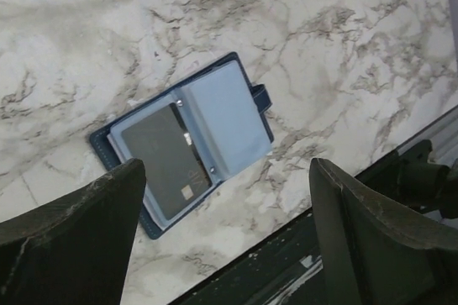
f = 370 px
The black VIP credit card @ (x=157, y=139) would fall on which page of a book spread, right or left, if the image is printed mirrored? Right.
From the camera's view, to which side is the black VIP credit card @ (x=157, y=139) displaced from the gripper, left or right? Left.
